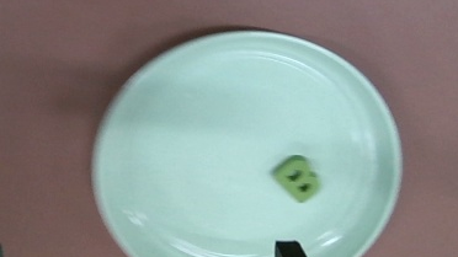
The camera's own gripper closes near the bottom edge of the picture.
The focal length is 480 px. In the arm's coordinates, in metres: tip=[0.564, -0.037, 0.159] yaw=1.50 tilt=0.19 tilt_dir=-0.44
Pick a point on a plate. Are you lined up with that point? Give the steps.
Plate: at (180, 150)
Going straight down, the gripper lands at: (167, 98)
Error right in the image ≈ 0.008 m
Error up in the image ≈ -0.039 m
Image right, in the arm's axes = (cos(yaw), sin(yaw)) = (cos(1.50), sin(1.50)) = (0.071, 0.997)
Image up, in the arm's axes = (-sin(yaw), cos(yaw)) = (-0.997, 0.071)
Move = error right × image right + error up × image up = 0.008 × (0.071, 0.997) + (-0.039) × (-0.997, 0.071) = (0.039, 0.005) m
New position = tip + move = (0.564, -0.037) + (0.039, 0.005) = (0.603, -0.032) m
Distance to move = √(0.039² + 0.005²) = 0.039 m
Lined up (within 0.02 m)? 0.039 ≥ 0.02, so no
